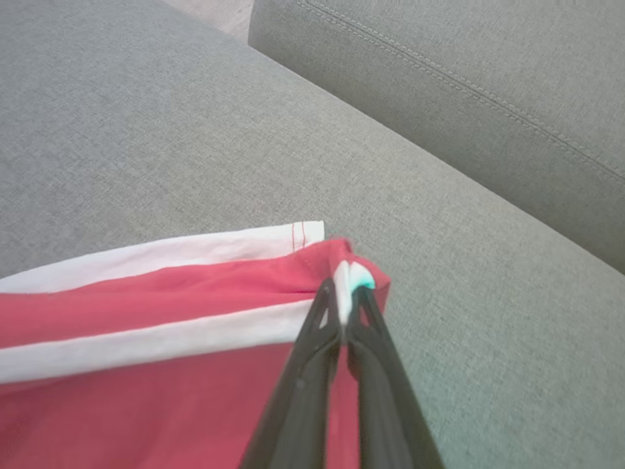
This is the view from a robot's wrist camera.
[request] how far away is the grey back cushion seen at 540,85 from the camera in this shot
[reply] The depth is 28.9cm.
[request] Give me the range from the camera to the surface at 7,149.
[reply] Its depth is about 22.0cm.
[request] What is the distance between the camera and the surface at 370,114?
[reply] 36.3cm.
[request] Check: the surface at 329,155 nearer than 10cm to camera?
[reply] No
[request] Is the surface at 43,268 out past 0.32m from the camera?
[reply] No
